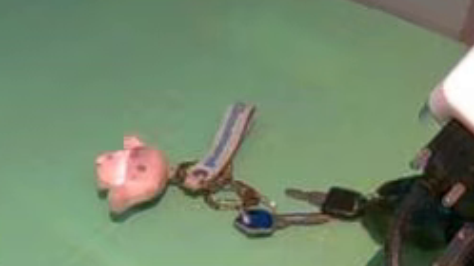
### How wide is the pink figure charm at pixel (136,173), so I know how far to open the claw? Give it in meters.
The pink figure charm at pixel (136,173): about 0.037m.

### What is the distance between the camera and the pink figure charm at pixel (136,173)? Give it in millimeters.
Roughly 388mm.

